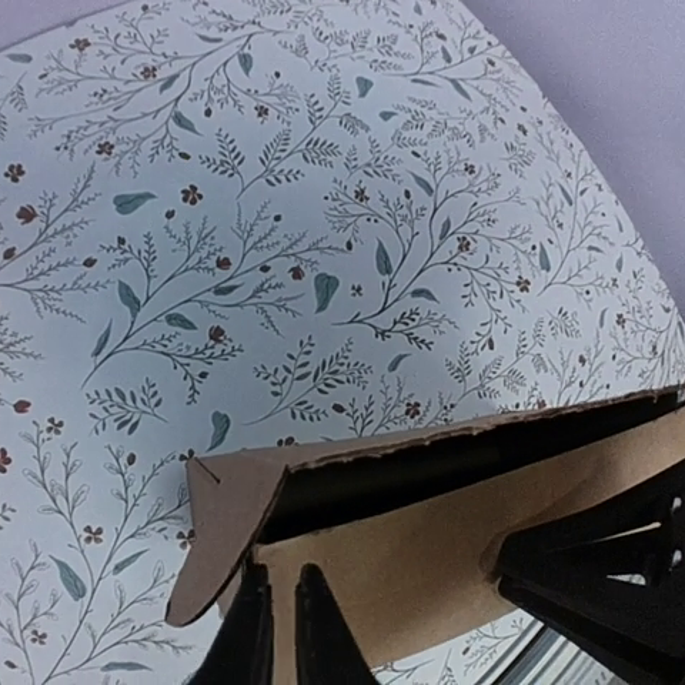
Prompt: depth of the box at (403, 514)
Give it in millimeters. Number only.
Response: 148

Prompt: does the gripper need to shift right to line up with the box at (403, 514)
Reply YES or NO.
Response: YES.

